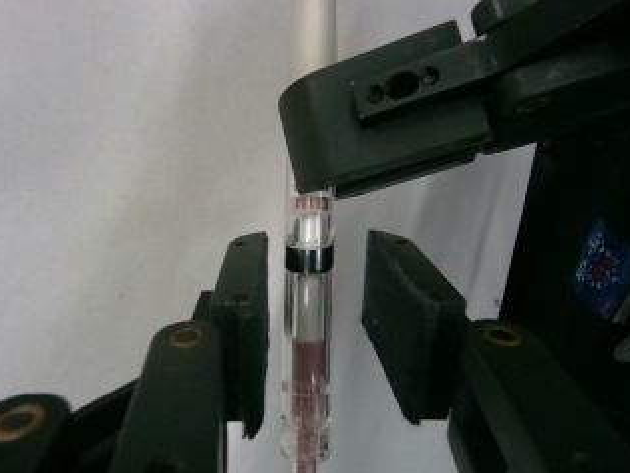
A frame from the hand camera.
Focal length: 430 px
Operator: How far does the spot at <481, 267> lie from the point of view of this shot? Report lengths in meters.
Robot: about 0.189 m
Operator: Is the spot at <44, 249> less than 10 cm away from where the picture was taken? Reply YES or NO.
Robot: NO
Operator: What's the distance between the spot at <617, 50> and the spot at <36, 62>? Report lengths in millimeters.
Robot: about 190 mm
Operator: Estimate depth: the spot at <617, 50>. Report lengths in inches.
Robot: about 2.9 in
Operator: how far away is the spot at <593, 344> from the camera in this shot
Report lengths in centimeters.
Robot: about 27.8 cm
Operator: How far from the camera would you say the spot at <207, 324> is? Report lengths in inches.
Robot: about 2.9 in
